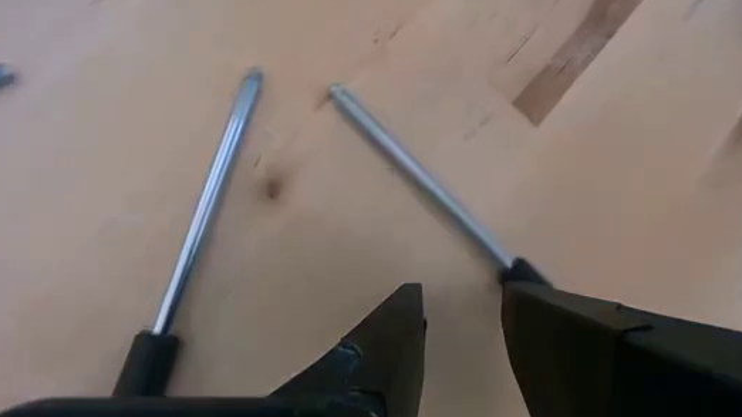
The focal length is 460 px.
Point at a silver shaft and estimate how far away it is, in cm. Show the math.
Pixel: (348, 104)
Edge pixels: (331, 86), (511, 266)
Size in the image = sqrt((511 - 331)^2 + (266 - 86)^2) = 255 px
Actual size: about 6.1 cm
Distance from the camera = focal length * actual size / size in the image = 460 * 6.1 / 255 = 11.0 cm
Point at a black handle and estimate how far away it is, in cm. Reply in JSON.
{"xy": [142, 376], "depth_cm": 9.1}
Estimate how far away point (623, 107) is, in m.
0.13
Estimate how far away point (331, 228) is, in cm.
10.6
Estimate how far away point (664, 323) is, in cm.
6.4
